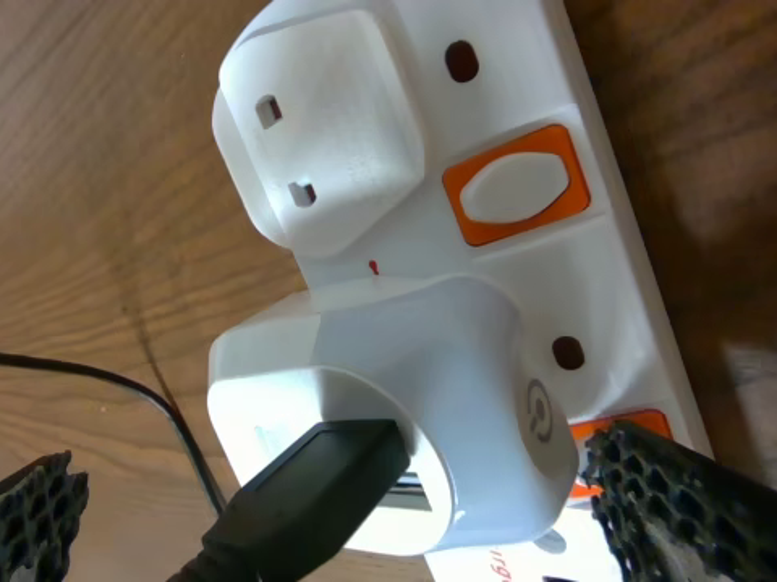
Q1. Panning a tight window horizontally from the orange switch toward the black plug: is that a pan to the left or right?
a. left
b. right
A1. a.

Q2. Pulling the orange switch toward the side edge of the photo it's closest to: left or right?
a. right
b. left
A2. a.

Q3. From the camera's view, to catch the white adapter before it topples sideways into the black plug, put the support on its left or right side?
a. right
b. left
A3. b.

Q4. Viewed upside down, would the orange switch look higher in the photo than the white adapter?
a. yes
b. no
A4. b.

